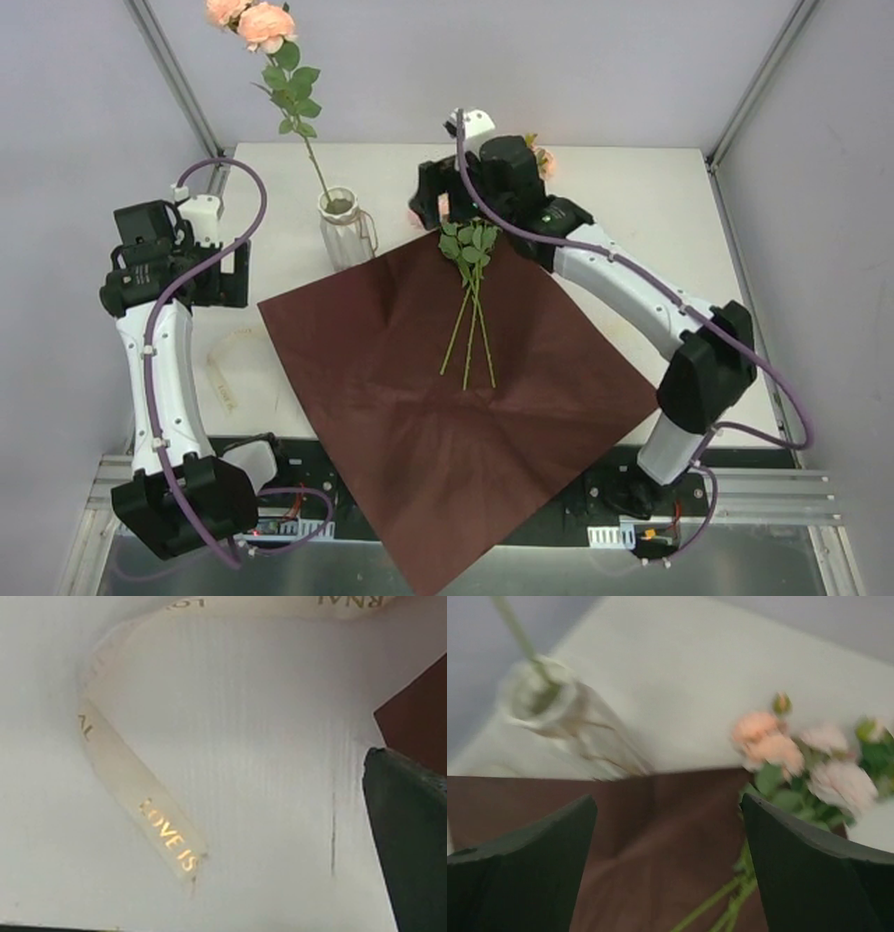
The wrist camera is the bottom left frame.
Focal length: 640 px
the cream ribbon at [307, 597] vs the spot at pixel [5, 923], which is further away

the spot at pixel [5, 923]

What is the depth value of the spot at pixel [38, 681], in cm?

35.0 cm

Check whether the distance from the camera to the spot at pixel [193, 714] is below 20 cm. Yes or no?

no

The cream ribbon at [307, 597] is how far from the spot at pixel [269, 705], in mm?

61 mm

